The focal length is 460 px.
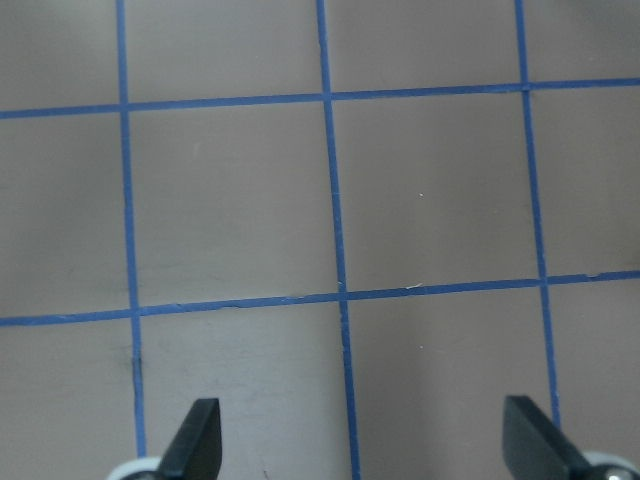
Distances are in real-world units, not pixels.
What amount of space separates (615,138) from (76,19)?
0.67 m

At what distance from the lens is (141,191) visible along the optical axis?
1.775ft

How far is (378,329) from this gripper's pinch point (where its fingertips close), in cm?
38.8

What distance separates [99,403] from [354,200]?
37.4cm

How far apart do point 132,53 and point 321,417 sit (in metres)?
0.48

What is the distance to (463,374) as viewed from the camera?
0.54 meters

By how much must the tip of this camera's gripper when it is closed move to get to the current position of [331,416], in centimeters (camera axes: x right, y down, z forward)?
(-0.4, 14.6, 37.4)

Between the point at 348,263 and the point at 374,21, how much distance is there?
0.30 metres

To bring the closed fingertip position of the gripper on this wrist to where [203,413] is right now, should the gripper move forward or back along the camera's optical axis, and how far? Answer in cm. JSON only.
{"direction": "back", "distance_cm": 2.7}

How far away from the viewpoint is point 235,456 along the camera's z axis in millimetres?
527

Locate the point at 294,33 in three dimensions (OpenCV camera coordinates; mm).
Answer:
(-36, -249, 560)

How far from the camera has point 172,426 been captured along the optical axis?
52.6 centimetres

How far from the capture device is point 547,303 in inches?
21.74

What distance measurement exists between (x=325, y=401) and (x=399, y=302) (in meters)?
0.14

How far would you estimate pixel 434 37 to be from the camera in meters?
0.57

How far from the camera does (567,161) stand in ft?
1.85

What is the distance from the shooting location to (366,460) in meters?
0.53

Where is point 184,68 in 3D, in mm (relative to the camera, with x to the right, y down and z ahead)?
(-167, -204, 552)

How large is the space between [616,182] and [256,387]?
49.9 centimetres

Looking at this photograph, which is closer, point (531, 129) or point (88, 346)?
point (88, 346)

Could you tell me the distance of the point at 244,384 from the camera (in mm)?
532

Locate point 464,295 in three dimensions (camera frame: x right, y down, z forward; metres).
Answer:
(0.166, 0.067, 0.549)

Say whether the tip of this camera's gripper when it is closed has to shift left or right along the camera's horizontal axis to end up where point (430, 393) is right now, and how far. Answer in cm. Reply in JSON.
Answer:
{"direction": "right", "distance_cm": 11.2}
